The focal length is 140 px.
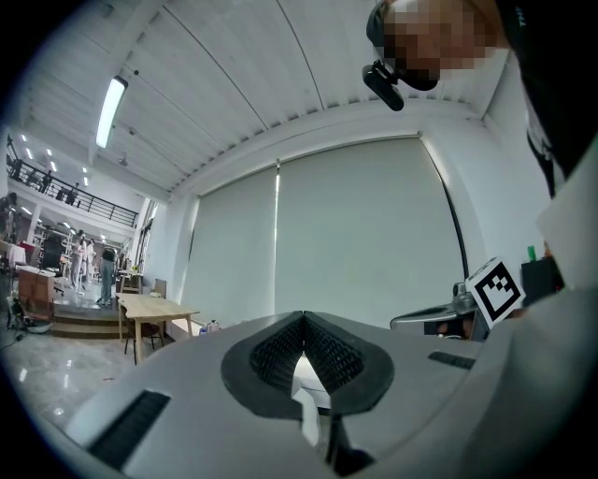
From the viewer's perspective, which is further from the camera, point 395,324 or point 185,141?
point 185,141

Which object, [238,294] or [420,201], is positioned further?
[238,294]

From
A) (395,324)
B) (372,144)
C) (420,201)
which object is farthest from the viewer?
(372,144)

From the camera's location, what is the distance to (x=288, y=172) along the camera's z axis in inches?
62.07

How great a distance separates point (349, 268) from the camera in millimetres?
1111

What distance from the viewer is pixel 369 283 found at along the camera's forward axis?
1033 mm

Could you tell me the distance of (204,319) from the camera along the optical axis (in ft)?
5.150

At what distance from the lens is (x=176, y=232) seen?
1.957 meters

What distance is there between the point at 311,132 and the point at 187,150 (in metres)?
1.818

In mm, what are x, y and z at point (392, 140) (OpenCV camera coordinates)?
(1004, -1116, 1204)

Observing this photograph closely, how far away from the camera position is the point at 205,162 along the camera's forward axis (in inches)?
72.87

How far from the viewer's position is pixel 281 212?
1471 mm

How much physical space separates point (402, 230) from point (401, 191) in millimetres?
375

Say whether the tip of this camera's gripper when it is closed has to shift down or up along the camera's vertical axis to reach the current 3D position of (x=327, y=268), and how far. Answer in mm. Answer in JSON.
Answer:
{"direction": "down", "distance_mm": 168}

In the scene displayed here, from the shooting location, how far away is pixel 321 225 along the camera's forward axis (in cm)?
128.0

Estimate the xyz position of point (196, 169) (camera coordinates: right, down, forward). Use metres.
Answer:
(-1.819, -1.251, 1.968)

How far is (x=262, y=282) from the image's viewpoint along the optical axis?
138.5 centimetres

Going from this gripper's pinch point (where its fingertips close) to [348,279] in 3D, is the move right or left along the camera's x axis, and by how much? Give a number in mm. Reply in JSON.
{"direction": "right", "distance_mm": 374}

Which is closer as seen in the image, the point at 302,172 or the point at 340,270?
the point at 340,270

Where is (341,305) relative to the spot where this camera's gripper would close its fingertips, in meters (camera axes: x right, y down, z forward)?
(0.313, 0.461, 0.957)

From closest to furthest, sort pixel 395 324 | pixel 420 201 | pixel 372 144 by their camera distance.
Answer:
pixel 395 324
pixel 420 201
pixel 372 144

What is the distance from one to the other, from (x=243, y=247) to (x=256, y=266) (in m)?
0.298

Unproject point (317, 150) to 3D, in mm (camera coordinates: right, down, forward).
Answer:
(179, -1059, 1462)

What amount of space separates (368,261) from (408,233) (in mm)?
414

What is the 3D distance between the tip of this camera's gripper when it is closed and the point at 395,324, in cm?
15.7

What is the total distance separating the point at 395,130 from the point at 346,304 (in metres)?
1.842

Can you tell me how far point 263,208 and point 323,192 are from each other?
70.3 centimetres
